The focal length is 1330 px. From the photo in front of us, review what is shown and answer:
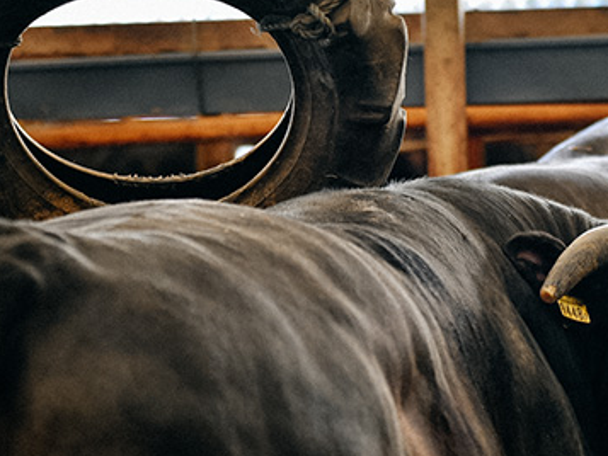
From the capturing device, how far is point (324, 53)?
2876 millimetres

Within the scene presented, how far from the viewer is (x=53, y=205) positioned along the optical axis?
2887mm

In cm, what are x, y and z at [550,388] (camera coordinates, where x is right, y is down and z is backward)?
(39, 25, -206)

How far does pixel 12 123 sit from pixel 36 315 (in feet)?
5.71

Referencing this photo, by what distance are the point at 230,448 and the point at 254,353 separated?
116mm

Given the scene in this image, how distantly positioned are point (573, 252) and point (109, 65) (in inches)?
133

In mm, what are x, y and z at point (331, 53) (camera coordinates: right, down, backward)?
(59, -375, -2869)

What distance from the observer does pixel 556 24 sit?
5081 millimetres

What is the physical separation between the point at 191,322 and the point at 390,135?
5.55 ft

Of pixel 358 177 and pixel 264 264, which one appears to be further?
pixel 358 177

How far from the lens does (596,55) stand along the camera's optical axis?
510 cm

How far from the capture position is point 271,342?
1.34m

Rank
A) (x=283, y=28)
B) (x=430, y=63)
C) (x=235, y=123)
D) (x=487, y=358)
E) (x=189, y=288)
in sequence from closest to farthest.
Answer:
(x=189, y=288)
(x=487, y=358)
(x=283, y=28)
(x=430, y=63)
(x=235, y=123)

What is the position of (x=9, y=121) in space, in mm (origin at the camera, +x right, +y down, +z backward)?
(-633, -228, -2915)

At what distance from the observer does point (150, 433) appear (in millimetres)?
1199

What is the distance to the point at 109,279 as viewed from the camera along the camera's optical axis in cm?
129

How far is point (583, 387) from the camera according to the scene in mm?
2269

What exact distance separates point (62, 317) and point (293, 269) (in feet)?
1.17

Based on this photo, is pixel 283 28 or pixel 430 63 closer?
pixel 283 28

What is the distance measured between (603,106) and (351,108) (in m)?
3.61

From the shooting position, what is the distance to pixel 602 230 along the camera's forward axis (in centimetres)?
225

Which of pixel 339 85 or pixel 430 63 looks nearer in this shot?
pixel 339 85

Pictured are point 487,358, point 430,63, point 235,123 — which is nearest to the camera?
point 487,358
